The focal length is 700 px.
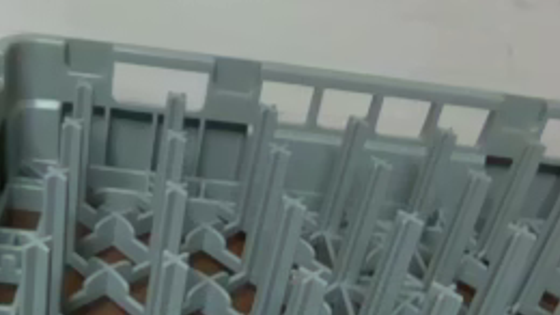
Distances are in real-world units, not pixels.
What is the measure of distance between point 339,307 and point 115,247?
133 mm

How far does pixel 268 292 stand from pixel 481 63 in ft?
1.17

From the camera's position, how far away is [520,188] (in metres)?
0.48

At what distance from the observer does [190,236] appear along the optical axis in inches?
16.73

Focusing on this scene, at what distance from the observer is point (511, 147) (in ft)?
1.60

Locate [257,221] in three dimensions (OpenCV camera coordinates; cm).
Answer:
(-1.5, 4.0, 43.9)

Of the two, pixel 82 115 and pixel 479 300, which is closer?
pixel 479 300

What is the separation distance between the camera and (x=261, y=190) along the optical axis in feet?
1.48

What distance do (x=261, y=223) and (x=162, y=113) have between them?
0.10 m

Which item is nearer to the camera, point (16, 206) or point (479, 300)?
point (479, 300)

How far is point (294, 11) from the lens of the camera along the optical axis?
0.59 m

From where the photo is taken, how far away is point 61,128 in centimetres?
42.7

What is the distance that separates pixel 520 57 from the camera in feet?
2.06

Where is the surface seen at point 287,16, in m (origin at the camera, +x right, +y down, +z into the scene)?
(0.003, -0.115, 0.591)

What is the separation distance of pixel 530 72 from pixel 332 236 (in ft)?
0.88

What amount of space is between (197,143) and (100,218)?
8.3 centimetres

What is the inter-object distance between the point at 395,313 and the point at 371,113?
0.14 m

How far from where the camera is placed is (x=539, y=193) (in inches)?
19.74

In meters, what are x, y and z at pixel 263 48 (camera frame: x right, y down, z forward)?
(-0.016, -0.091, 0.601)

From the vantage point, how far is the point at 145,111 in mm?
443
